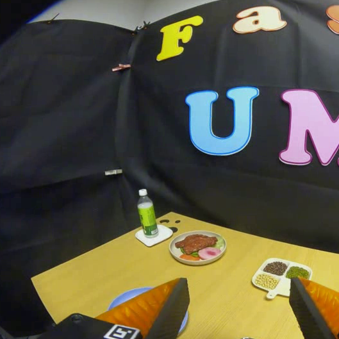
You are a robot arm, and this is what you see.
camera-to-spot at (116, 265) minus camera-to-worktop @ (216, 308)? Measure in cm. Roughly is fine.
about 27 cm
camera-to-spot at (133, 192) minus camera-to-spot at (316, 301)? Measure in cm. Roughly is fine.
about 116 cm
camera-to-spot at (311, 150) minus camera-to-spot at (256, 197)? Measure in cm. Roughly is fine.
about -17 cm
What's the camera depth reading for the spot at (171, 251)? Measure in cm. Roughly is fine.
about 69 cm
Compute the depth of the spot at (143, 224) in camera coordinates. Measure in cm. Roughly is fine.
about 84 cm
